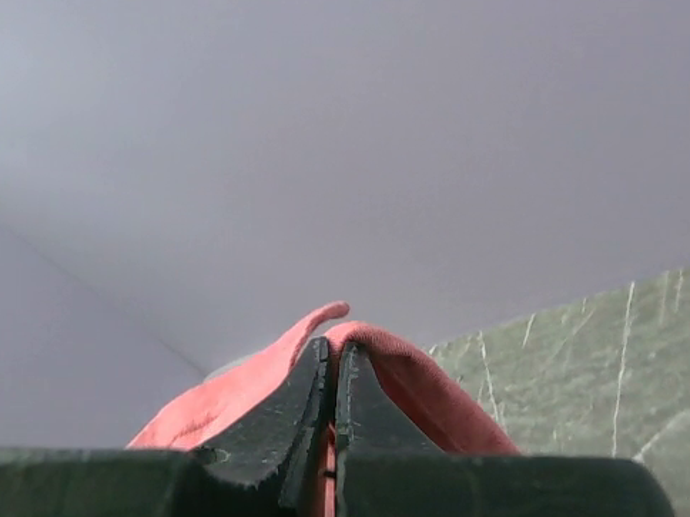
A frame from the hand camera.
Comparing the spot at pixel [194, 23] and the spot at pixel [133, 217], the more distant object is the spot at pixel [133, 217].
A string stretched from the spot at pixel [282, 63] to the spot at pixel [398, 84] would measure 5.2in.
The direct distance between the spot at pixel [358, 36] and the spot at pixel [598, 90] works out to 10.3in.
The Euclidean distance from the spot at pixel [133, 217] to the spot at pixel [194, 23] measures 13.4in.
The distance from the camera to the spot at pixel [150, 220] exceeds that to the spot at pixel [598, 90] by 10.3in.
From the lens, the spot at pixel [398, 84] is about 25.1in away.
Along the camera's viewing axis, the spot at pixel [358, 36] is 23.9in out.
